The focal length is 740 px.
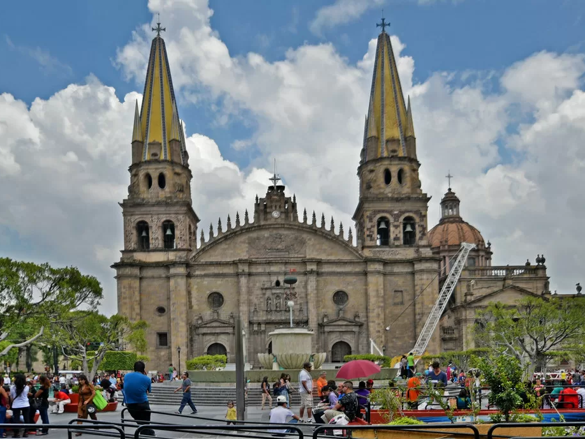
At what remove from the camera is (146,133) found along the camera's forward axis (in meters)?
55.9

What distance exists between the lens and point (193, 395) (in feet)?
95.6

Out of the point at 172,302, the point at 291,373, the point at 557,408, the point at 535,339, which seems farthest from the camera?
the point at 172,302

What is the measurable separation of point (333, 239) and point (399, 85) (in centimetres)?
1390

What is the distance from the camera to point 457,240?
250 ft

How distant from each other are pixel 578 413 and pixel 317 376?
14081 millimetres

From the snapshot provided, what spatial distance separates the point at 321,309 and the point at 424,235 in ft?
31.2

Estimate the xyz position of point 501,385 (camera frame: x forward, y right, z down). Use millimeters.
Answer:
(12512, 3547, 2815)

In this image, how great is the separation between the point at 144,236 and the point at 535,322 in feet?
93.2

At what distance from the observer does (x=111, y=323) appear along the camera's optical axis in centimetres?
4680

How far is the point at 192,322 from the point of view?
52616 millimetres

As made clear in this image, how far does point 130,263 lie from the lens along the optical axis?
52423 millimetres

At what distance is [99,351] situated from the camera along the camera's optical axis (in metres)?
42.6

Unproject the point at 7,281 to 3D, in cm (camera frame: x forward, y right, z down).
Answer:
(3128, -1213, 262)

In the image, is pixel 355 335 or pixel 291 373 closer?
pixel 291 373

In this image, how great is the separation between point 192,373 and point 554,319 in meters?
22.3

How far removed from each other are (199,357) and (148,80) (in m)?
23.2

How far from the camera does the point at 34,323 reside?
117 ft

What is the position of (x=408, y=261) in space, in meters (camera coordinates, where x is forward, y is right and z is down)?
(53.79, 8.49, 3.10)

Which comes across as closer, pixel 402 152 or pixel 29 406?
pixel 29 406

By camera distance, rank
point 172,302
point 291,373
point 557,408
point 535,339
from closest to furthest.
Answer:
point 557,408
point 291,373
point 535,339
point 172,302

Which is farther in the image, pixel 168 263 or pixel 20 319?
pixel 168 263

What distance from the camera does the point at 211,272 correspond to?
5312 cm
